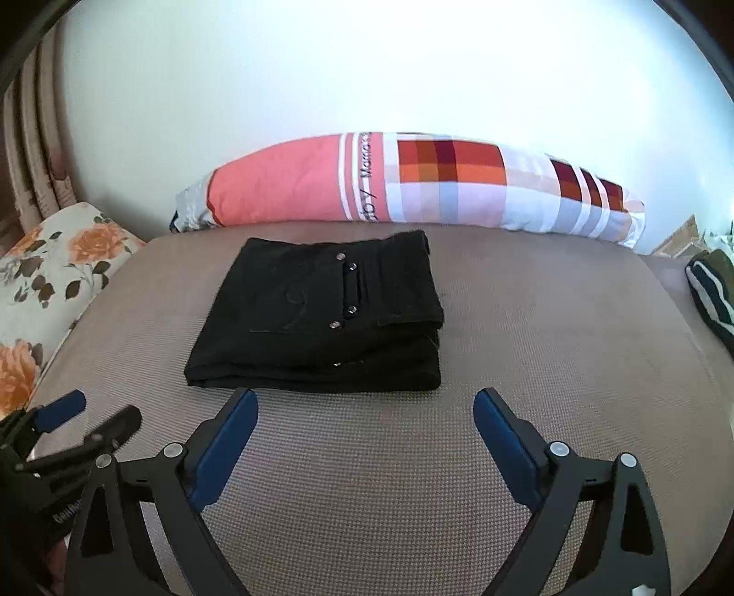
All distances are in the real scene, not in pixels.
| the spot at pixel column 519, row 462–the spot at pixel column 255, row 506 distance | 19.4 cm |
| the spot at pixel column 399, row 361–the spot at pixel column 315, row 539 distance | 15.8 cm |
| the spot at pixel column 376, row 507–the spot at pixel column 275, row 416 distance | 11.7 cm |
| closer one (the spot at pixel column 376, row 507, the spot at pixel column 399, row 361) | the spot at pixel column 376, row 507 |
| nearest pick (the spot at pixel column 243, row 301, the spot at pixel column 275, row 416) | the spot at pixel column 275, row 416 |
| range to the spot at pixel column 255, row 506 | 16.7 cm |
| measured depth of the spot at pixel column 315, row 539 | 15.0 cm |
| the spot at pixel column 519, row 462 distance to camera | 6.9 cm |
